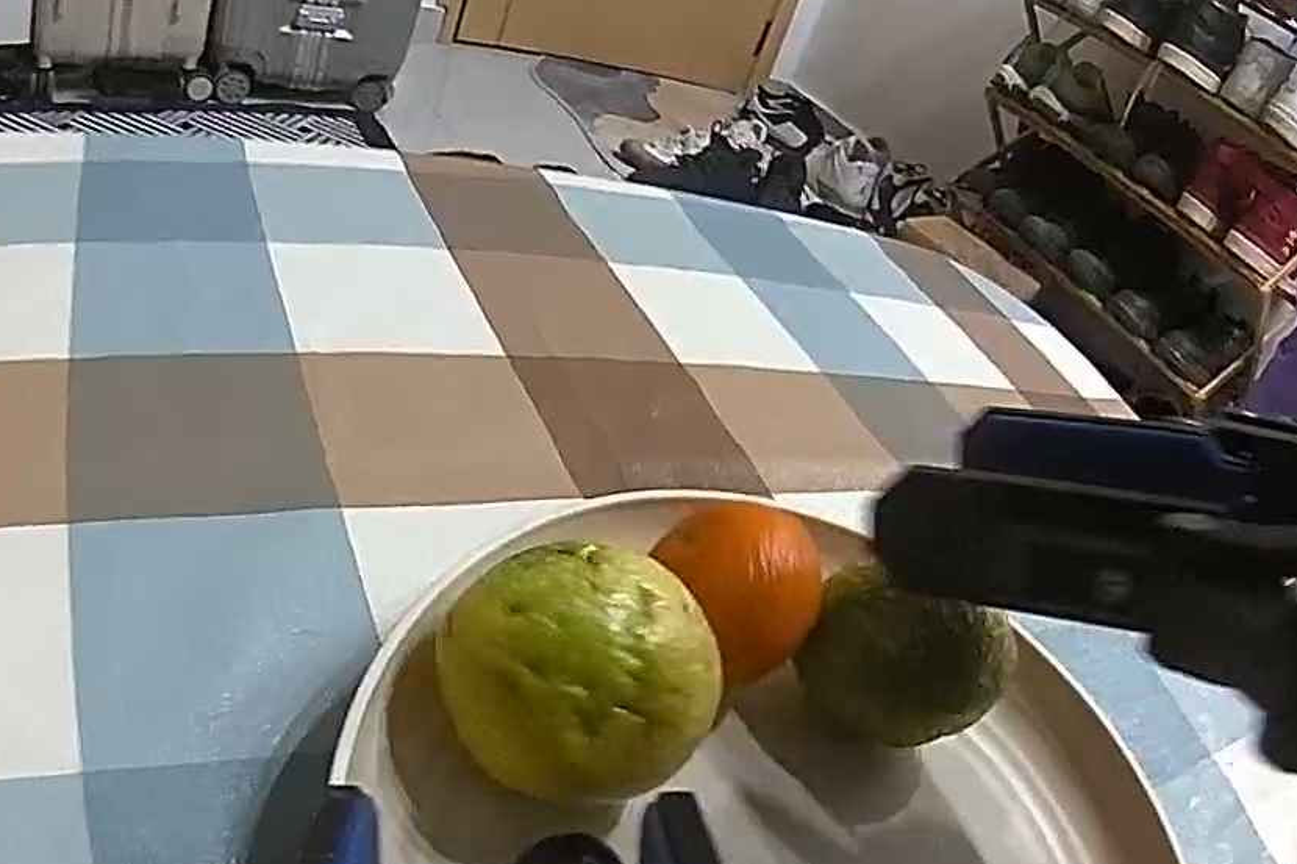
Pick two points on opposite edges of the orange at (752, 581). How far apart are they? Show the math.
Physical size ≈ 3.6 cm
Edge pixels: (711, 505), (792, 655)
Size in pixels = √((792 − 711)² + (655 − 505)²) = 170 px
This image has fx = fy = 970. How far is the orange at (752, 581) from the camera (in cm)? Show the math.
Depth = focal length × physical size ÷ size in pixels = 970 × 3.6 ÷ 170 = 20.5 cm
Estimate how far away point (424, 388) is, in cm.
27.0
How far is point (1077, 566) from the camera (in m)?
0.117
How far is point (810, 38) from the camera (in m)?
2.205
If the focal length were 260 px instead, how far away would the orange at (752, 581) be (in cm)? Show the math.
Depth = focal length × physical size ÷ size in pixels = 260 × 3.6 ÷ 170 = 5.5 cm
